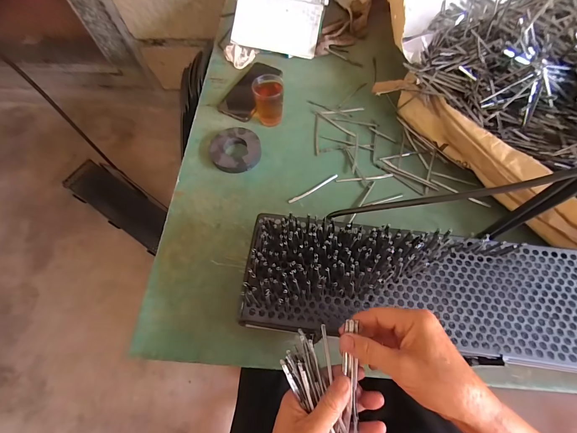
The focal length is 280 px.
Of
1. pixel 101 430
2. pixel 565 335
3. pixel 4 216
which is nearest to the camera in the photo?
pixel 565 335

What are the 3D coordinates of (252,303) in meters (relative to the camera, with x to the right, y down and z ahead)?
(-0.043, 0.105, 0.336)

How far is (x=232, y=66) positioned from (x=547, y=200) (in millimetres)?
637

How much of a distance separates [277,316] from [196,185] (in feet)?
0.98

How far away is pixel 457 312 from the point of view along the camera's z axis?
1.097 ft

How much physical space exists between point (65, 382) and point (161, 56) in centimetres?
127.6

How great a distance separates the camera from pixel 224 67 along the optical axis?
2.127 ft

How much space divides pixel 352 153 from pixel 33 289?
129.5 centimetres

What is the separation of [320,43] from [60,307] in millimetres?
1247

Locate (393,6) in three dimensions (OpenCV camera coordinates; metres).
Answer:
(0.213, -0.424, 0.562)

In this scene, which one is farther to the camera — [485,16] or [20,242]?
[20,242]

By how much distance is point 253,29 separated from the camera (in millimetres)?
657

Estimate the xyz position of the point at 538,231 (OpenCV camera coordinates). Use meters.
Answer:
(0.387, 0.024, 0.429)

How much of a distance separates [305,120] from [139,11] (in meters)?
0.92

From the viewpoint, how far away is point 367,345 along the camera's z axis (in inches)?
10.21

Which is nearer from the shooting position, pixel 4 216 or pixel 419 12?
pixel 419 12

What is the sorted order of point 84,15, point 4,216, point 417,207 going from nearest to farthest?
point 417,207 < point 84,15 < point 4,216

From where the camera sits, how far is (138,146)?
1412 mm

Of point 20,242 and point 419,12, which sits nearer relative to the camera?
point 419,12

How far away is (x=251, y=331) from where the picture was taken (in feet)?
1.35

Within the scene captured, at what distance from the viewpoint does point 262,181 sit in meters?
0.52

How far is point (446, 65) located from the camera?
19.33 inches

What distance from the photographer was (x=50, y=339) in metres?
0.99
